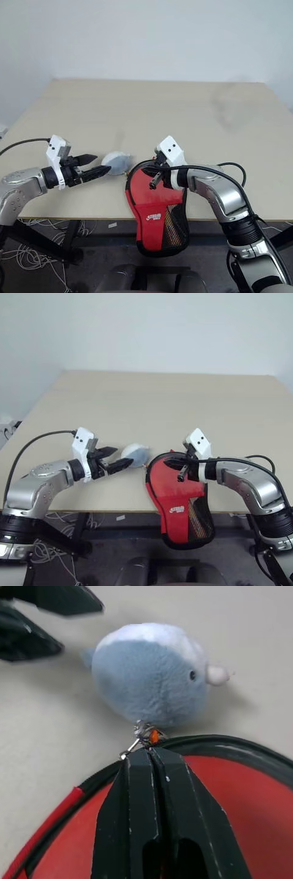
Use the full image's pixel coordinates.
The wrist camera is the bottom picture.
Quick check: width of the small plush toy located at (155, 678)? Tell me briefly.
The breadth of the small plush toy located at (155, 678) is about 7.6 cm.

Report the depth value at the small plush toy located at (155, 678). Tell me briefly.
Looking through the camera, the small plush toy located at (155, 678) is about 17.1 cm away.

